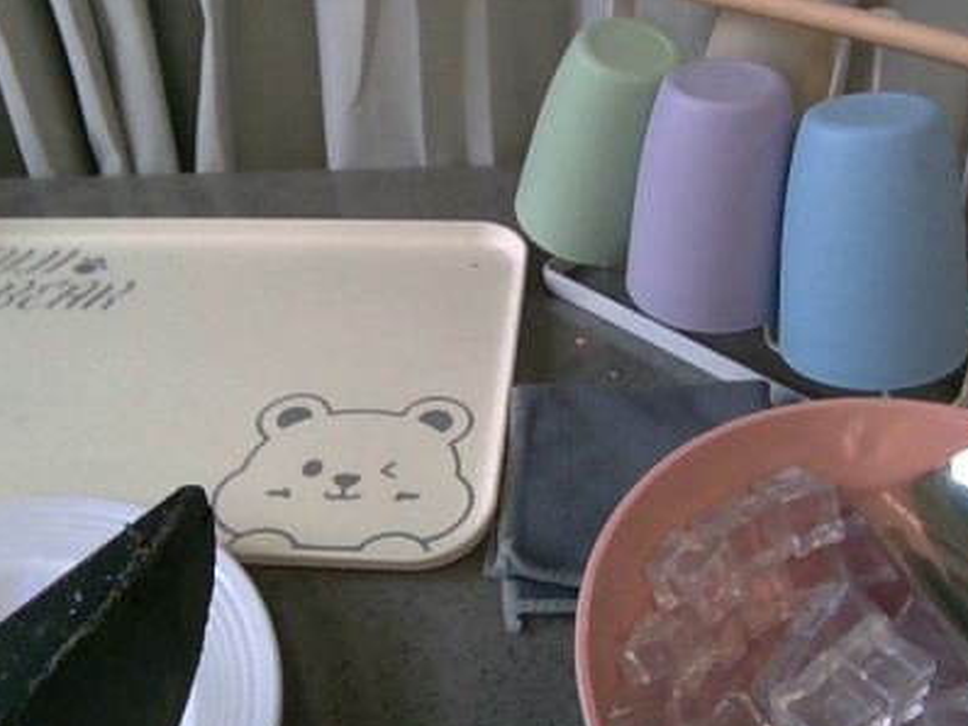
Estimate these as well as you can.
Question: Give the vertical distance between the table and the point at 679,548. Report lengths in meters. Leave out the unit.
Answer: 0.070

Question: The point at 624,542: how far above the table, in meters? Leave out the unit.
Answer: 0.085

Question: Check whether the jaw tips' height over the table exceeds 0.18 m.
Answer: yep

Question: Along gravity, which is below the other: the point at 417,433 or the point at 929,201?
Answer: point at 417,433

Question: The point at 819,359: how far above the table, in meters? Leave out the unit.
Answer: 0.060

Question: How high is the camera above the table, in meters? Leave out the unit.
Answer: 0.304

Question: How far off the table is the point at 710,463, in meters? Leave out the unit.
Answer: 0.085

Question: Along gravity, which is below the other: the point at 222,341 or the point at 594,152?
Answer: point at 222,341

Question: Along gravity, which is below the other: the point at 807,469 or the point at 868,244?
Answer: point at 807,469

